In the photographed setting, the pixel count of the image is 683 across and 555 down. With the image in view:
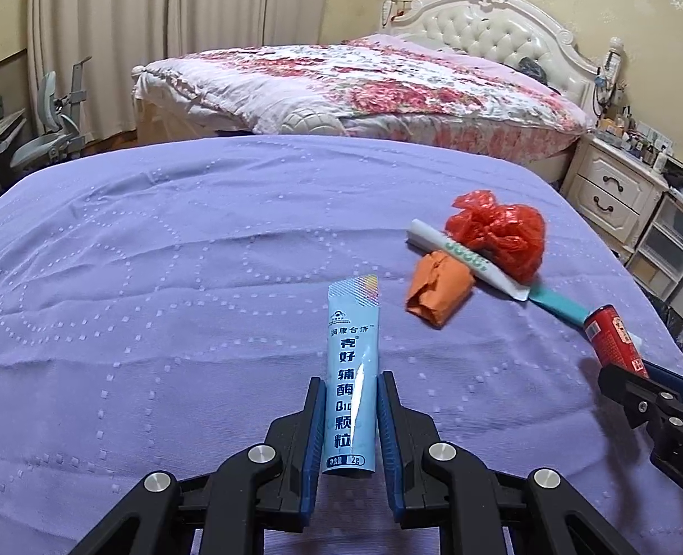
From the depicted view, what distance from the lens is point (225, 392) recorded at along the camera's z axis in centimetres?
14.5

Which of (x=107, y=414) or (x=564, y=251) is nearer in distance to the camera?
(x=107, y=414)

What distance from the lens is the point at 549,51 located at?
1491 millimetres

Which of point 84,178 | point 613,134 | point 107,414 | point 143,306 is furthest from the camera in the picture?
point 613,134

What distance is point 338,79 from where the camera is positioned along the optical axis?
2.203 feet

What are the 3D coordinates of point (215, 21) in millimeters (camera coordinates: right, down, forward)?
(-983, -2011, 1990)

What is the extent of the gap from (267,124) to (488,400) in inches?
19.86

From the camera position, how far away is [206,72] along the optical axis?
0.79 metres

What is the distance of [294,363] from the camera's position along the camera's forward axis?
16.0cm

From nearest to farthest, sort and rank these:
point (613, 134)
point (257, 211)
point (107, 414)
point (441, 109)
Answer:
point (107, 414), point (257, 211), point (441, 109), point (613, 134)

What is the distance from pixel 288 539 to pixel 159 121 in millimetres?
1827

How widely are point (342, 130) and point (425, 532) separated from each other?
499mm

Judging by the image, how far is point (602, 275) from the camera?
24.1 cm

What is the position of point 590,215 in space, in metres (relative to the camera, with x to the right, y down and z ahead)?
(1.303, -0.353, 1.452)

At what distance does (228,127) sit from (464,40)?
7.070 ft

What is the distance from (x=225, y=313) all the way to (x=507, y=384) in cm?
15.5

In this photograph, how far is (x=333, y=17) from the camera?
8.404 ft

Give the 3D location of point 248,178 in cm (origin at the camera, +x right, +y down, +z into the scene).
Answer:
(-8.6, -9.3, 30.4)

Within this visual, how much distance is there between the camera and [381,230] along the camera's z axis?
25.2 centimetres

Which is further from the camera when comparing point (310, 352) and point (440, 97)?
point (440, 97)

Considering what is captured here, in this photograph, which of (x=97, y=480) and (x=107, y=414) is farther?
(x=107, y=414)

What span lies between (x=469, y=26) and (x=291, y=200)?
8.060 ft

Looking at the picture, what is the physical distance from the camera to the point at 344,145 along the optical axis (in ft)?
1.25
